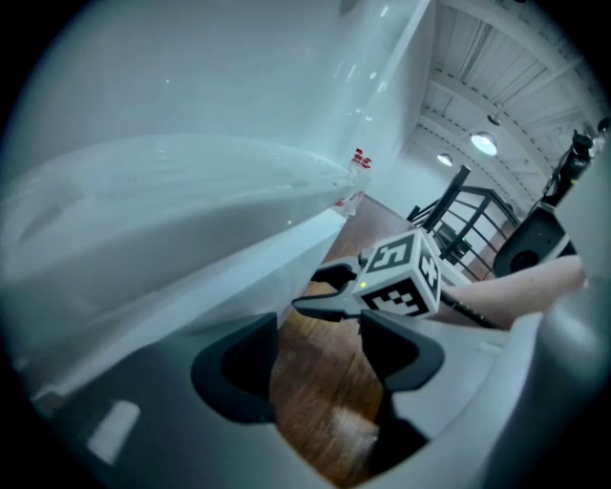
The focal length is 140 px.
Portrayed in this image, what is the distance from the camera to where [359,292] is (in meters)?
0.125

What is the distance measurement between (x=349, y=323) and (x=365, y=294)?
434mm

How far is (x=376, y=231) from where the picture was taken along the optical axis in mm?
1247

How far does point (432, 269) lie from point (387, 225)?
161.5cm

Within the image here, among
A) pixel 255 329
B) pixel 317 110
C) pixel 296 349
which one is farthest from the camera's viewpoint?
pixel 296 349

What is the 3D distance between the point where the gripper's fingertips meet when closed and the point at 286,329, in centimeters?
35.2

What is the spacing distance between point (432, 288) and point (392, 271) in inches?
1.76

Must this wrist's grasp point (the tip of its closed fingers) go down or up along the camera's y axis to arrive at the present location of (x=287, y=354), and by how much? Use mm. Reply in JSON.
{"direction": "down", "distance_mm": 254}

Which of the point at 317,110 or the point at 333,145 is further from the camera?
the point at 333,145

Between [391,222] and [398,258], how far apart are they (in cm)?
192.5

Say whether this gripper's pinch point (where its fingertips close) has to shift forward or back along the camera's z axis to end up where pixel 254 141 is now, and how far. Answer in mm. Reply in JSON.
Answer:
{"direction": "back", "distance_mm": 36}

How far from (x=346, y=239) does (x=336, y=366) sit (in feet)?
2.366

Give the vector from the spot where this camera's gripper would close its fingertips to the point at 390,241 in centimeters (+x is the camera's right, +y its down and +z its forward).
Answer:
(9.0, -5.5, 4.8)

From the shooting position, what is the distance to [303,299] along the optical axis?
0.195 meters

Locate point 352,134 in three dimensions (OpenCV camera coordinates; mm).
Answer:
(47, -115, 128)

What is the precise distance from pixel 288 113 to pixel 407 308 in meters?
0.186

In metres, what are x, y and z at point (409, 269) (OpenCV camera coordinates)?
(0.077, 0.021, 0.096)

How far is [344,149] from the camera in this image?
13.7cm

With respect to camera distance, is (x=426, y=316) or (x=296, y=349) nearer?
(x=426, y=316)

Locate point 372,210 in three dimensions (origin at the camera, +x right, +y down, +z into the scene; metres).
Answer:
(0.844, -0.418, 1.769)

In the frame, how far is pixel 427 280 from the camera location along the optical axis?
0.099m

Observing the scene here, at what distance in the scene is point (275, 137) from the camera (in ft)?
0.278

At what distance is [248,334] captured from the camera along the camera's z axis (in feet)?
0.192

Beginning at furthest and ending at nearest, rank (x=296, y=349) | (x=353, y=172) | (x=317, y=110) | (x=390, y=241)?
(x=353, y=172)
(x=296, y=349)
(x=390, y=241)
(x=317, y=110)

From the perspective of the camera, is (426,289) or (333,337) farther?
(333,337)

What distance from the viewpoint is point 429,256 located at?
4.81 inches

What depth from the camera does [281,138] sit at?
3.49 inches
